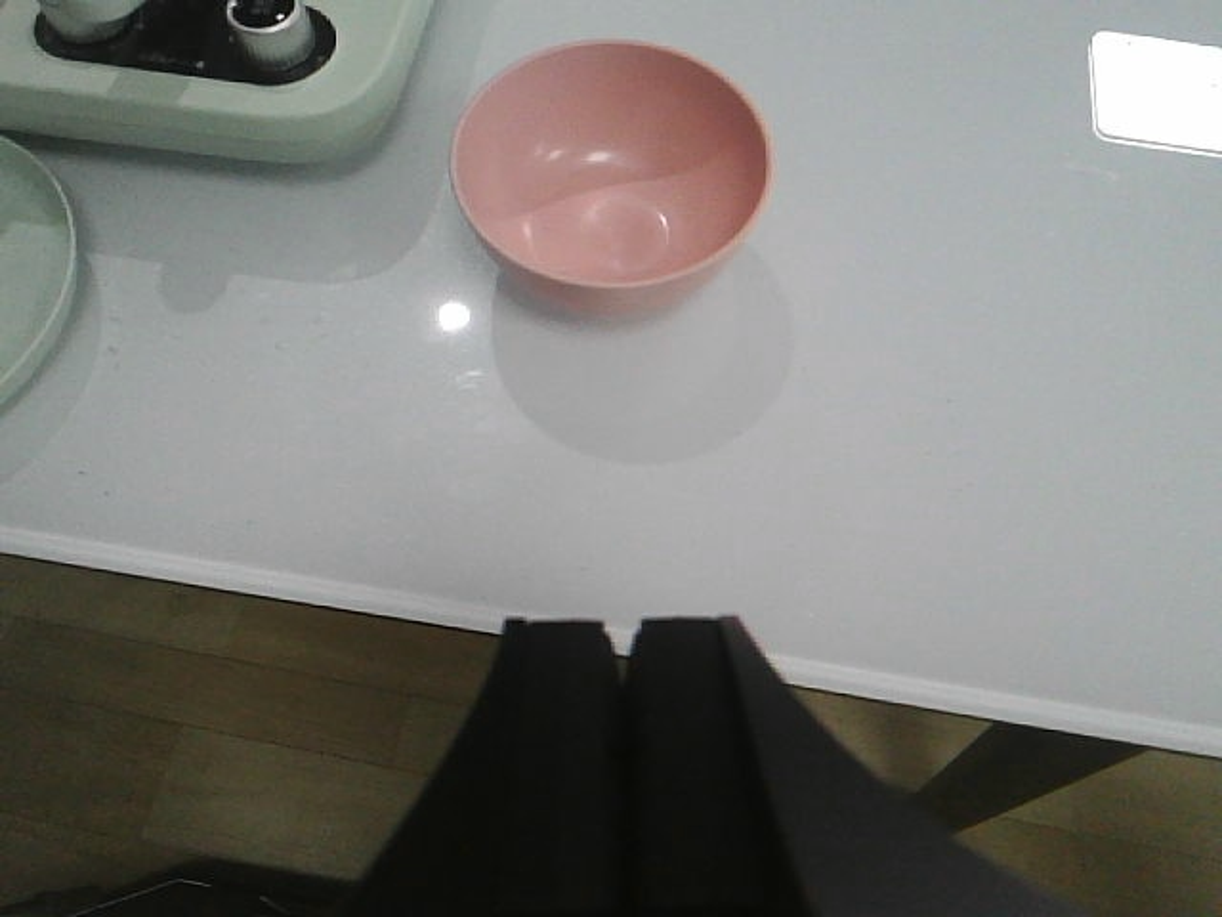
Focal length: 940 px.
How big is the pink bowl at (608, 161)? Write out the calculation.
True span ≈ 13.3 cm
Edge pixels: (451, 174), (768, 174)
Span in pixels = 768 − 451 = 317 px
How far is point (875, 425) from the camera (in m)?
0.407
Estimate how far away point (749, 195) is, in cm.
41.1
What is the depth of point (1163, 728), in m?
0.353
